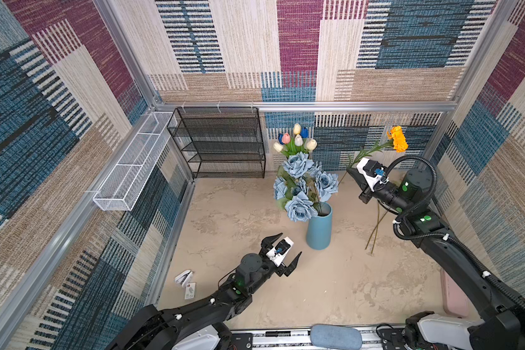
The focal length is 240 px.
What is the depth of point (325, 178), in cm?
72.1
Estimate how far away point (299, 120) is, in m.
1.059
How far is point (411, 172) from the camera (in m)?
0.555
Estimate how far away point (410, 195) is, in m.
0.557
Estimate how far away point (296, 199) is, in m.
0.663
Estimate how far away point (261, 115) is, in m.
1.029
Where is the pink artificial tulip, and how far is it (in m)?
(286, 139), 0.932 m
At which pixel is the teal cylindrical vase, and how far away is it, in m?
(319, 228), 0.837 m
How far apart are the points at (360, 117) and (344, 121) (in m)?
0.067
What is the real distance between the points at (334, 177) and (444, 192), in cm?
66.3
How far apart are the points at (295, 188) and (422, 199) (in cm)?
34.4
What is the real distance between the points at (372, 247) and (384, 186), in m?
0.443
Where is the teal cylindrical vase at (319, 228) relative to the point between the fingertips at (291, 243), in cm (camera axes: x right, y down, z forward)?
9.9, -4.8, 2.6
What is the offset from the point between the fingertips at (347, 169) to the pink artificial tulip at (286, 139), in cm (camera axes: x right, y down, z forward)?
-19.0, -14.3, 23.3
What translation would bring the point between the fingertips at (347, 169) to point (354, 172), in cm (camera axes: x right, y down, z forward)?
1.4, 1.3, -3.0
